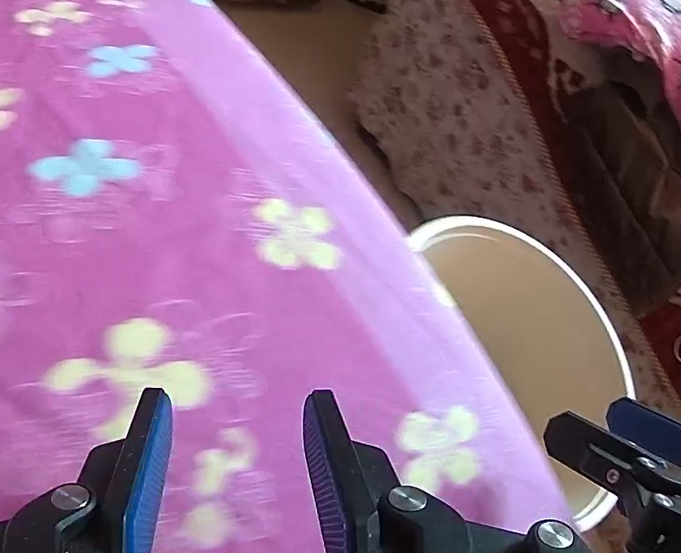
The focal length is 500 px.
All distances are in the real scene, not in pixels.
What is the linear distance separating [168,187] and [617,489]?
0.696 feet

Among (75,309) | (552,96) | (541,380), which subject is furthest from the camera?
(552,96)

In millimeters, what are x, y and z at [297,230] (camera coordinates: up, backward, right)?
(20, -216, -18)

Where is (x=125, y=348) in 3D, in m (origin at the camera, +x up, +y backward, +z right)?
(-0.024, -0.155, -0.071)

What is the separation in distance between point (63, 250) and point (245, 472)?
0.10 metres

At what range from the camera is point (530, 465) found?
0.20 metres

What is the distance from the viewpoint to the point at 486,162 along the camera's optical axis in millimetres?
767

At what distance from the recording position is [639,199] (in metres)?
0.53

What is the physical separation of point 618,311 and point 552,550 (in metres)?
0.64

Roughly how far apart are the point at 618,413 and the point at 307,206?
0.610 ft

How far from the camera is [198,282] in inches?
7.12

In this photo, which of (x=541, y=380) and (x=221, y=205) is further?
(x=541, y=380)

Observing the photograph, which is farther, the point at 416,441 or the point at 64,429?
the point at 416,441

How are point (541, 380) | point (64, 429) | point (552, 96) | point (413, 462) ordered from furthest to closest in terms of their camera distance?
point (552, 96) → point (541, 380) → point (413, 462) → point (64, 429)

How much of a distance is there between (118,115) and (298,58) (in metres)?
1.05

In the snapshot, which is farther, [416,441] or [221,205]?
[221,205]

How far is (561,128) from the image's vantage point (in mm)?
610

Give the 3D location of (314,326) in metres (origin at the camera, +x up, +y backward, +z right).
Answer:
(-0.019, -0.191, -0.010)

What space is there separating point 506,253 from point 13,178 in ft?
1.28

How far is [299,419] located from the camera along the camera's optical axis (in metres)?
0.17

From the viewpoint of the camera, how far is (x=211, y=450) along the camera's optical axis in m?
0.15

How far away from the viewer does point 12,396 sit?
129mm

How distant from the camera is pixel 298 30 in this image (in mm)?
1249
